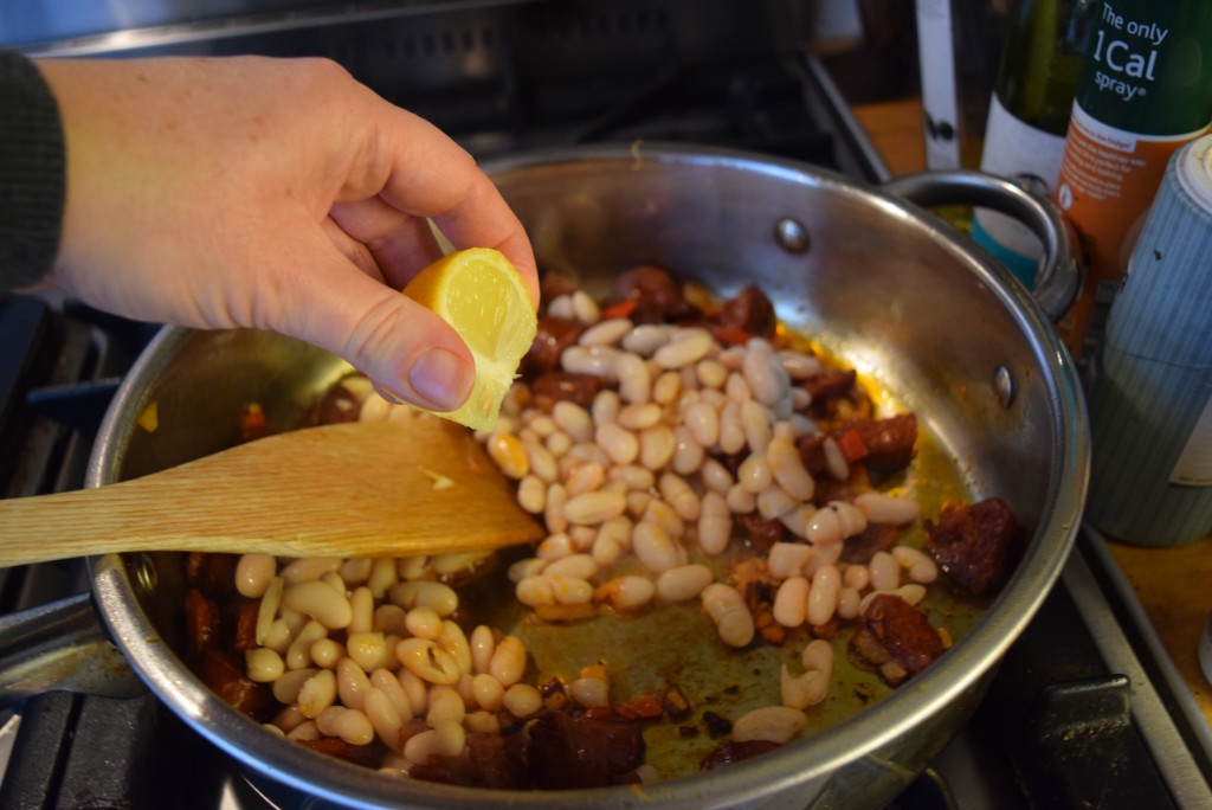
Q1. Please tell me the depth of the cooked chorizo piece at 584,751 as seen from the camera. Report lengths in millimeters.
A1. 443

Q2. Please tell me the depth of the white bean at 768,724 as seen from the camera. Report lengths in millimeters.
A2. 450

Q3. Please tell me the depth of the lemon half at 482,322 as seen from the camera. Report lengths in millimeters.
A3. 444

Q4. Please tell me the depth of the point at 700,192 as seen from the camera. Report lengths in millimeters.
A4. 579

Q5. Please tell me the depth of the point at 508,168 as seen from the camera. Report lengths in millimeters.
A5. 565

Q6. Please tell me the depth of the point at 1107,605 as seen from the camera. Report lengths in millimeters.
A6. 484

